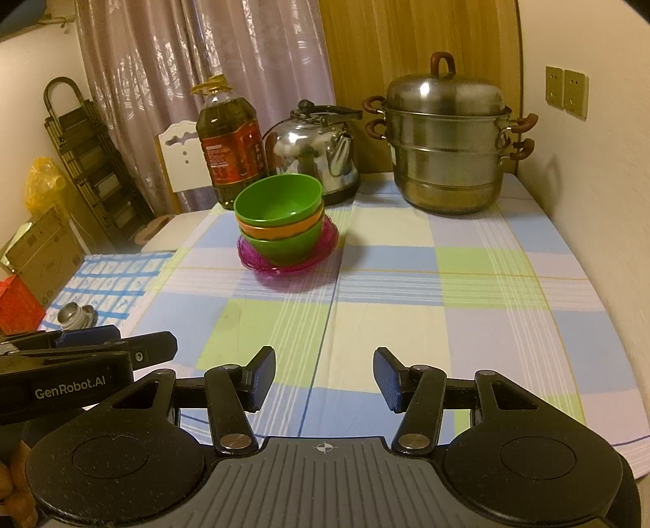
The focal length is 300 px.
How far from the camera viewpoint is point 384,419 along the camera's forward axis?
0.300 metres

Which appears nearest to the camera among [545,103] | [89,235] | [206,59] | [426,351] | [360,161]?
[426,351]

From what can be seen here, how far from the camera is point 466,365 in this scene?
0.319 m

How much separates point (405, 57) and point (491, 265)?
20.42 inches

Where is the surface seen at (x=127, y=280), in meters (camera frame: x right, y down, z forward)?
(-0.784, 0.010, 1.078)

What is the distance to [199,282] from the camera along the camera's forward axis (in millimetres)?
546

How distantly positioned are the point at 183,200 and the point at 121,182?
733 mm

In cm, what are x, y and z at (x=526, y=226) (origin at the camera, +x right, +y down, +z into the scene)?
(41.6, -10.4, 49.1)

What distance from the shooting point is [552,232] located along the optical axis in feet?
1.519

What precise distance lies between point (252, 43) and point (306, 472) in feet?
5.671

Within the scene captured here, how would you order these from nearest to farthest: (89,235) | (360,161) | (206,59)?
(360,161)
(206,59)
(89,235)

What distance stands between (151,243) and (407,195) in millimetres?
1398

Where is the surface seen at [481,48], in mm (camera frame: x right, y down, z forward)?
(388, -543, 478)

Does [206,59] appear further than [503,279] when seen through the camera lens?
Yes

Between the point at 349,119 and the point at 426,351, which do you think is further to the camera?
the point at 349,119

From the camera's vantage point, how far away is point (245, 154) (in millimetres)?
653

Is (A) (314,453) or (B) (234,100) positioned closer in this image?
(A) (314,453)

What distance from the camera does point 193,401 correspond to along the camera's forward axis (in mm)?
82

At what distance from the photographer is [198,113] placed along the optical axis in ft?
4.669

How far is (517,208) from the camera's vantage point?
0.540m

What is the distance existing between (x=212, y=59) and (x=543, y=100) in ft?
5.149

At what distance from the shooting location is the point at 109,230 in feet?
5.745

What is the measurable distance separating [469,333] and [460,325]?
18 mm
